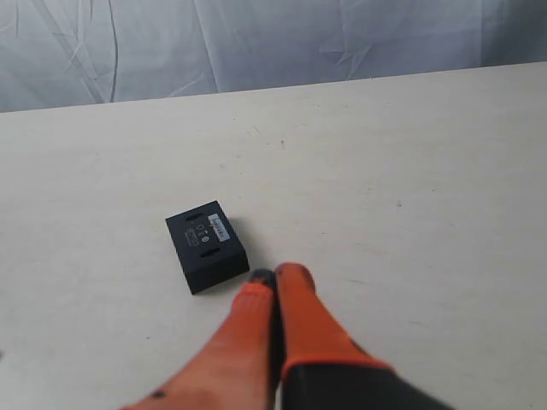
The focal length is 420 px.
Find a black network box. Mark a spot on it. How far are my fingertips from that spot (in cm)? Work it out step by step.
Where the fingertips would meet: at (278, 305), depth: about 12.0 cm
Black network box: at (205, 243), depth: about 36.8 cm
Ahead = object depth - fingertip depth = 36.8 - 12.0 = 24.8 cm
Right of the fingertips: about -6.0 cm
Down from the fingertips: about 1.6 cm
Straight-line distance = sqrt(ahead^2 + right^2 + down^2) = sqrt(24.8^2 + (-6.0)^2 + 1.6^2) = 25.6 cm
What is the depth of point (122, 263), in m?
0.40
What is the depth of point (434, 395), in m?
0.26
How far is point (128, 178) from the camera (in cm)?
52.2
